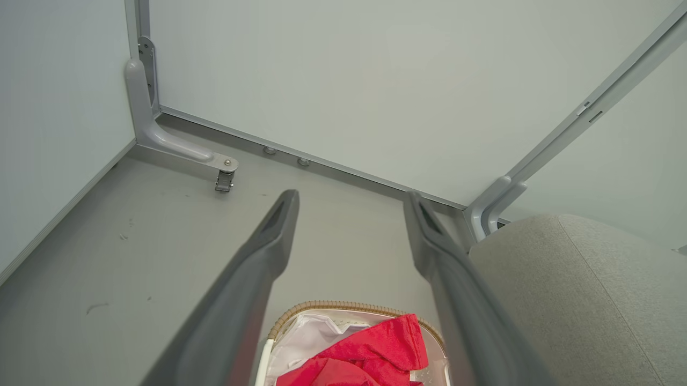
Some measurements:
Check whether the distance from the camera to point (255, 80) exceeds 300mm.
yes
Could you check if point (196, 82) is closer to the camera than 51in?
yes
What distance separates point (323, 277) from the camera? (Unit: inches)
Somewhere near 23.2in.
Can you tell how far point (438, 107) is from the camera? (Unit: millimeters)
Point (438, 107) sits about 622mm away.
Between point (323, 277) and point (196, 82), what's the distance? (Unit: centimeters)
I get 52.8cm.
